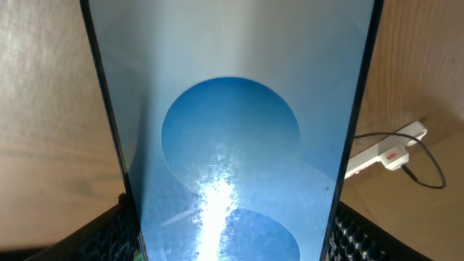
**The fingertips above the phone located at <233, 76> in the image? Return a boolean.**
False

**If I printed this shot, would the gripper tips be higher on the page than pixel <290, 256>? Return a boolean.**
True

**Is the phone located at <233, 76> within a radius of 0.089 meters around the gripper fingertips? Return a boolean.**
True

